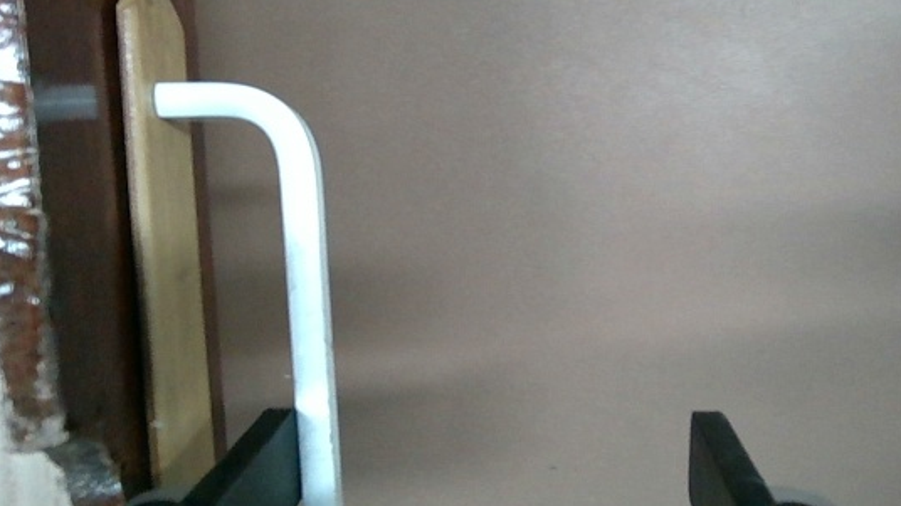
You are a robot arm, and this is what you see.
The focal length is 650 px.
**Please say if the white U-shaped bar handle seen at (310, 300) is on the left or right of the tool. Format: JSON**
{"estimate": "left"}

